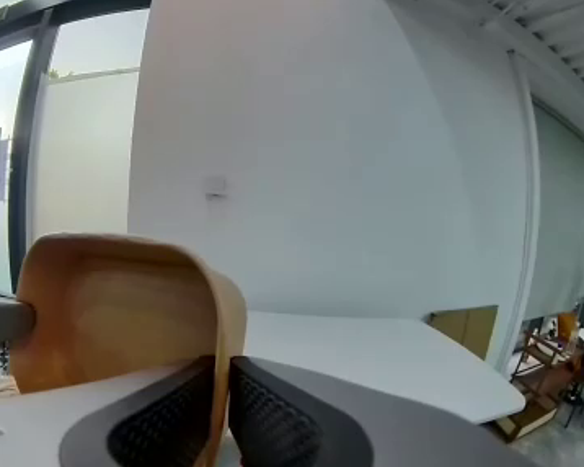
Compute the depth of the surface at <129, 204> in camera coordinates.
about 0.863 meters

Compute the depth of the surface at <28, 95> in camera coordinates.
about 0.875 meters

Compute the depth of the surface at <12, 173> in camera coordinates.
about 0.884 meters

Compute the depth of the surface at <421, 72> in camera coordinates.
about 1.112 meters

